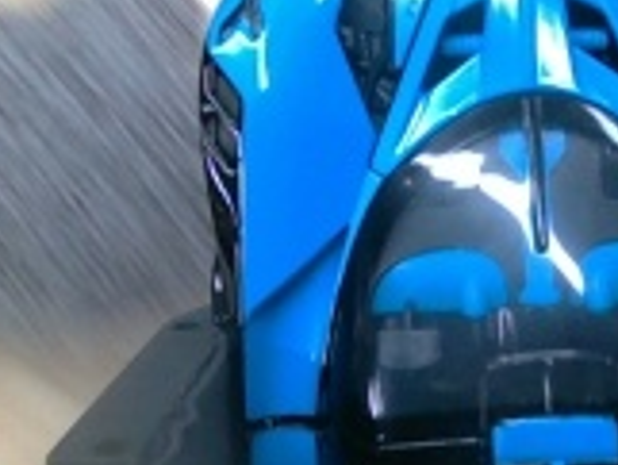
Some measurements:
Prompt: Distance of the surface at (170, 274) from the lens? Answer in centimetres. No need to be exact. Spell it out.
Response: Nineteen centimetres.

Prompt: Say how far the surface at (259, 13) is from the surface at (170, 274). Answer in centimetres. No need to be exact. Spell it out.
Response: Eleven centimetres.

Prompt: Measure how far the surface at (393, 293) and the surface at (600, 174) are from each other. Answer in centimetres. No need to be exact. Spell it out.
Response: Two centimetres.

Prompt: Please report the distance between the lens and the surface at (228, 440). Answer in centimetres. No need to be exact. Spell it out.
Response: Eight centimetres.

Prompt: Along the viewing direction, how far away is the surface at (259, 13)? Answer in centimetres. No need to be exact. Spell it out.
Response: Nine centimetres.

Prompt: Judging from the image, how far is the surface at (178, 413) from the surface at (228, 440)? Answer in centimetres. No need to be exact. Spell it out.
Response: One centimetre.

